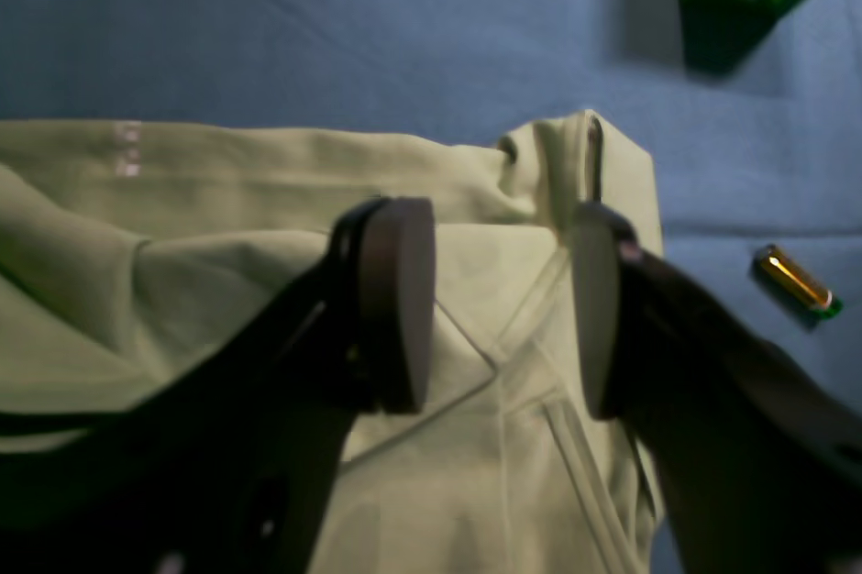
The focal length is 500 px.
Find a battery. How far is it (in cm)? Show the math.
Position in the image: (789, 275)
Edges: (759, 250), (835, 314)
Apparent size = √((835 − 759)² + (314 − 250)²) = 99 px
Physical size ≈ 5.3 cm
Depth = focal length × physical size ÷ apparent size = 500 × 5.3 ÷ 99 = 26.8 cm
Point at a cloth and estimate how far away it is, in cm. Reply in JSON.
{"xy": [113, 234], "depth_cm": 17.7}
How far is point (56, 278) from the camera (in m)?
0.171
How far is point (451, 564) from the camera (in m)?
0.192
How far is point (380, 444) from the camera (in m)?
0.193
